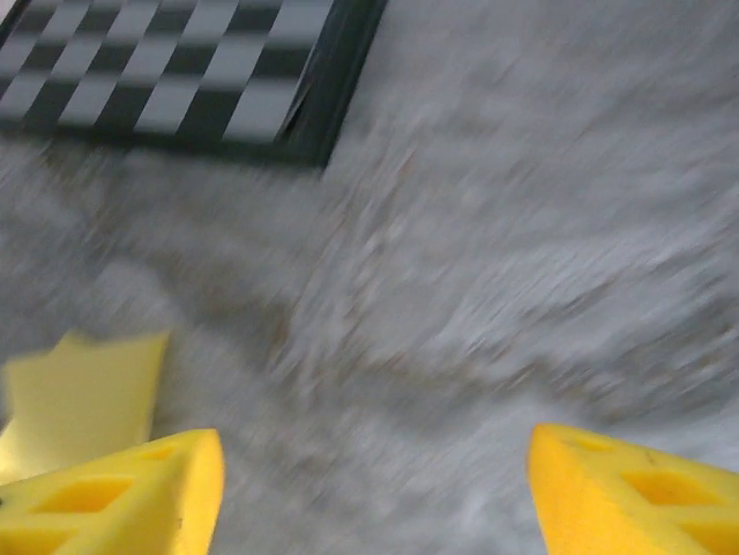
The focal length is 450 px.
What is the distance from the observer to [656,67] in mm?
279

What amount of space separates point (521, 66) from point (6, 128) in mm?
410

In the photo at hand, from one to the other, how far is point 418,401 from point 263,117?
203 millimetres

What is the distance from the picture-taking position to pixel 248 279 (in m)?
0.301

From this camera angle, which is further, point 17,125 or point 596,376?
point 17,125

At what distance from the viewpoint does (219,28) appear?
0.338m

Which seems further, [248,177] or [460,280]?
[248,177]

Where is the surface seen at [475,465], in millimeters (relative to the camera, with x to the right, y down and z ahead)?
(53, 95, 228)

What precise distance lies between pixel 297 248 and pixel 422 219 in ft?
0.276

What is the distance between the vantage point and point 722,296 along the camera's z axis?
0.226 m

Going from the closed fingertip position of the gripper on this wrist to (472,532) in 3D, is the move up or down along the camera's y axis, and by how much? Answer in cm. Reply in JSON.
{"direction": "down", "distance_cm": 8.8}

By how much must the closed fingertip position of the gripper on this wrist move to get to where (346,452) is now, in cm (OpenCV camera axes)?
(-1.4, 6.0, 15.3)

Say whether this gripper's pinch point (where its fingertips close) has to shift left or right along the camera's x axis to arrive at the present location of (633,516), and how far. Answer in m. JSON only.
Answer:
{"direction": "right", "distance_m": 0.034}

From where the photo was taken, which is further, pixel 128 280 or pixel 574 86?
pixel 128 280

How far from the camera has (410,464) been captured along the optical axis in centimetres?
23.6

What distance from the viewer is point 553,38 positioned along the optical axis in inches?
12.06

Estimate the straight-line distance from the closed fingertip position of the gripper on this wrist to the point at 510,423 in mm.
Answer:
159

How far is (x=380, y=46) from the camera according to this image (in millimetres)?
344

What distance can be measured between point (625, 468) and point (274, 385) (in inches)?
8.84

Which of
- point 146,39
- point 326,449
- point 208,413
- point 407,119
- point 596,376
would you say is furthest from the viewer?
point 146,39

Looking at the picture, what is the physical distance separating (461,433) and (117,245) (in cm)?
28.3

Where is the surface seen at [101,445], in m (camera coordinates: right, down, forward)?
(-0.148, 0.092, 0.245)

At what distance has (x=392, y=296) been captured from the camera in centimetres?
27.1

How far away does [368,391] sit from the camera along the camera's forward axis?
10.02 inches

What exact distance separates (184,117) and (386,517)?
0.935 ft

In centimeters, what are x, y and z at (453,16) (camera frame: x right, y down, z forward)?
(6.2, -19.6, 33.6)

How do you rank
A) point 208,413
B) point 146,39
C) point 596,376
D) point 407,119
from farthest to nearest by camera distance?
point 146,39 → point 407,119 → point 208,413 → point 596,376
